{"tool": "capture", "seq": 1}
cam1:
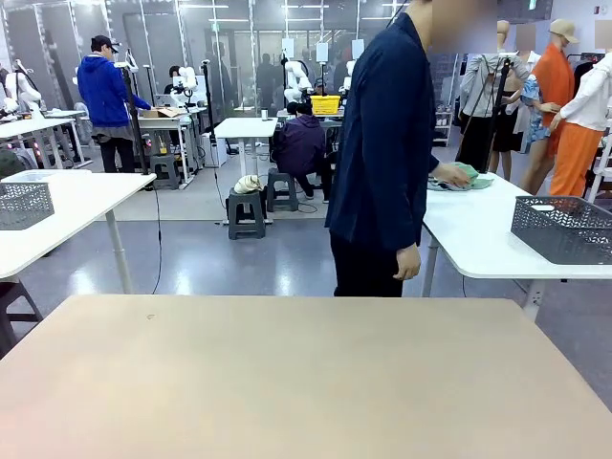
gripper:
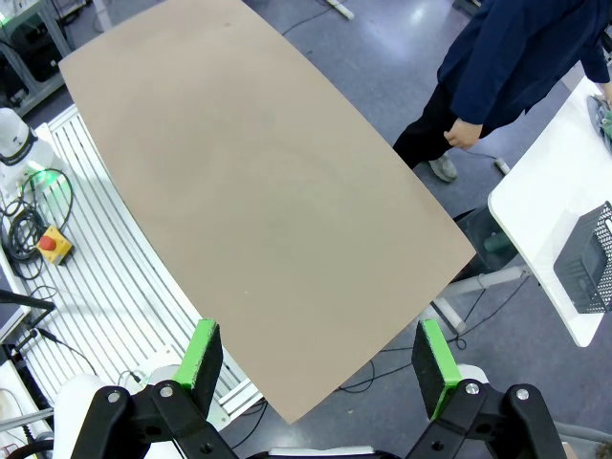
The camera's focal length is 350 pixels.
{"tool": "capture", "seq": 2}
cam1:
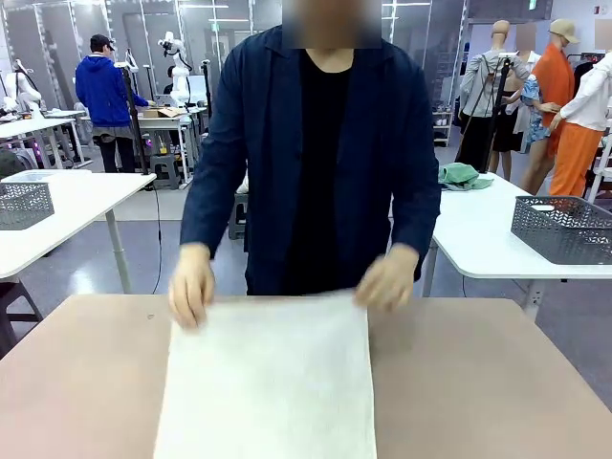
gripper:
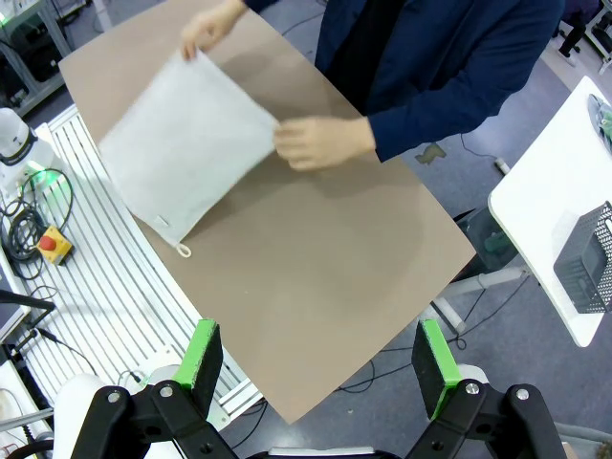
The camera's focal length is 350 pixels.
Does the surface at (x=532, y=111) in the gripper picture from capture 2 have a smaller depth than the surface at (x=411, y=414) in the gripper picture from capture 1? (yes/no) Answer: No
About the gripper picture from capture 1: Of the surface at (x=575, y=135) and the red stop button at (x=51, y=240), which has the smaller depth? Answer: The red stop button at (x=51, y=240)
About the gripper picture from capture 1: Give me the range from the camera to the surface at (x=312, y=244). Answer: Approx. 29.4 inches
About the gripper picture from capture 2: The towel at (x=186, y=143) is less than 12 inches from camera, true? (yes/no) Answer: No
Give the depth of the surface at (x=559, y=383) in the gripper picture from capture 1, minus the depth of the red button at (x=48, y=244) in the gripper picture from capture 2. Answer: 37.7 inches
